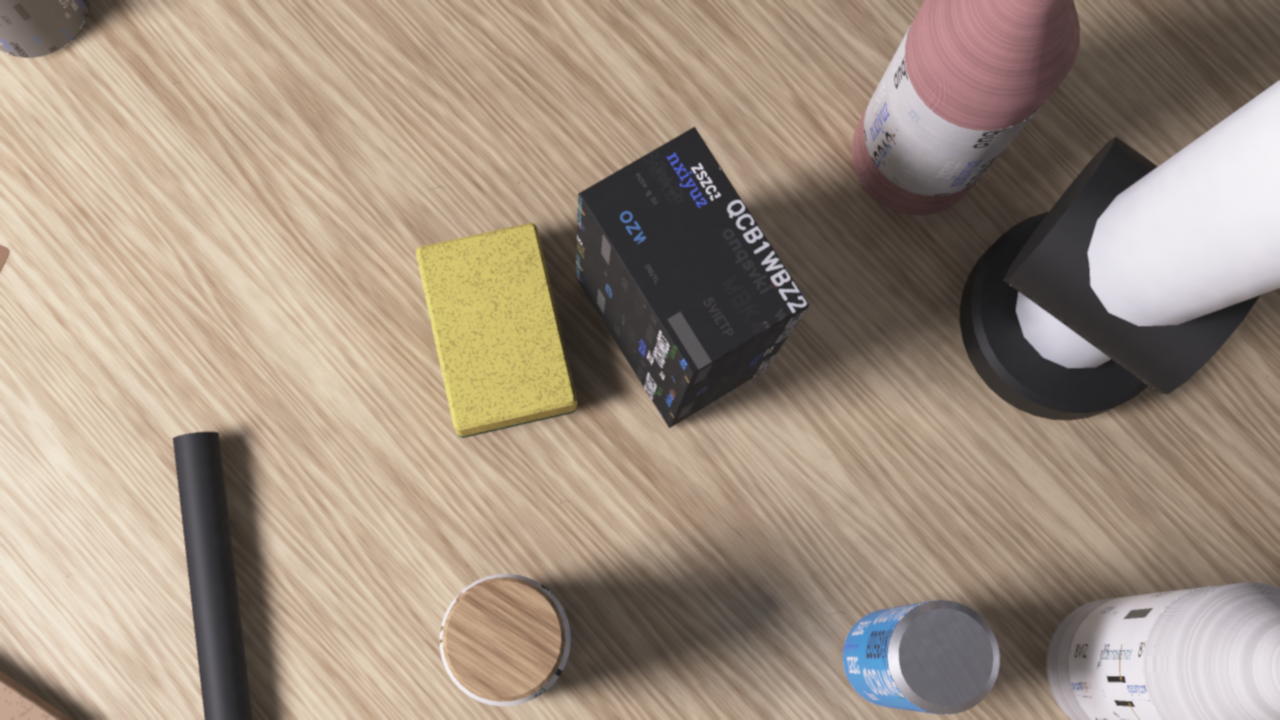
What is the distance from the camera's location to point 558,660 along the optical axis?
0.743m

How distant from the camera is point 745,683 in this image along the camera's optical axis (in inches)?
34.26

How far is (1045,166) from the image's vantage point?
0.934 m

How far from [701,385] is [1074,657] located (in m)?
0.247

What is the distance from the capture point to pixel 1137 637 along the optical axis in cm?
74.7

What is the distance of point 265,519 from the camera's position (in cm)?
87.5

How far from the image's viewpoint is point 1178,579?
892 millimetres

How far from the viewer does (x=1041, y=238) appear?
767mm

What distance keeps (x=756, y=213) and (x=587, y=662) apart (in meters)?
0.273

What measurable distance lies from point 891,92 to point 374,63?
12.07 inches

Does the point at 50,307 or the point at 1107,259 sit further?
the point at 50,307

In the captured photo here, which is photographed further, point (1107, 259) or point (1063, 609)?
point (1063, 609)

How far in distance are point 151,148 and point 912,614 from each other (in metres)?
0.501

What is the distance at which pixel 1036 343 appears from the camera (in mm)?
870

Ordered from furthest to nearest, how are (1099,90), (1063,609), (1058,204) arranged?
1. (1099,90)
2. (1063,609)
3. (1058,204)

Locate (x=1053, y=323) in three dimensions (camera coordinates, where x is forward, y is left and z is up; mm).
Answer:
(832, -216, 19)

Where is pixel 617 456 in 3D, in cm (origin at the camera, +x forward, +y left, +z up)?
(89.0, 1.3, -5.4)

